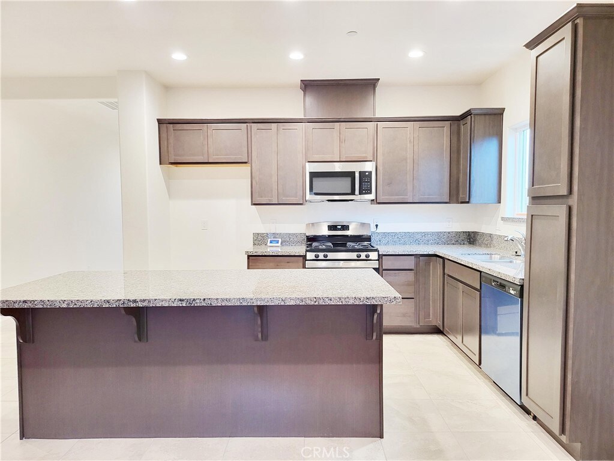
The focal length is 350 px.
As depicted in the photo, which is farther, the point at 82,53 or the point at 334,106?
the point at 334,106

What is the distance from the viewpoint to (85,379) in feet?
6.62

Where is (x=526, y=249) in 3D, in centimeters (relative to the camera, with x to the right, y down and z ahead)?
(133, 11, 215)

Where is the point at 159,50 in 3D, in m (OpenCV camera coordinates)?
(-1.30, -1.59, 3.12)

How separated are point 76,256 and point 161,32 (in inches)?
140

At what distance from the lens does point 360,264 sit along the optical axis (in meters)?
3.67

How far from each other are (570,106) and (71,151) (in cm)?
547

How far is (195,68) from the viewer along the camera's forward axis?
3559mm

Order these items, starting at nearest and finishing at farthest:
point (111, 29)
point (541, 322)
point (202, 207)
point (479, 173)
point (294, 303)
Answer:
point (294, 303), point (541, 322), point (111, 29), point (479, 173), point (202, 207)

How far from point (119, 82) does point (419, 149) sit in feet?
10.5

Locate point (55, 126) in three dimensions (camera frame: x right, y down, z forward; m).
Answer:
(-3.33, -1.38, 4.70)

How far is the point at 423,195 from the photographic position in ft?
12.8

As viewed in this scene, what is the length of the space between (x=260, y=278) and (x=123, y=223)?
2.26 m

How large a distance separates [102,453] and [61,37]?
307 centimetres

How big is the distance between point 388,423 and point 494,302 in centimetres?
113

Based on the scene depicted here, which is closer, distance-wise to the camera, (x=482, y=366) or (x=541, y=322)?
(x=541, y=322)

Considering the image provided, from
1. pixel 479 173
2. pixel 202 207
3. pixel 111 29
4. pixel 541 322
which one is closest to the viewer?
pixel 541 322

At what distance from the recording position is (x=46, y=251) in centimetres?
470

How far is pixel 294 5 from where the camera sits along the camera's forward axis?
244 cm

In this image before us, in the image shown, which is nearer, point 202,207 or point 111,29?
point 111,29

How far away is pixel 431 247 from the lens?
3.95 meters

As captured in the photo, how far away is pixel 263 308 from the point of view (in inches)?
75.8

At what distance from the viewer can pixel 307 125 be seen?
386 cm
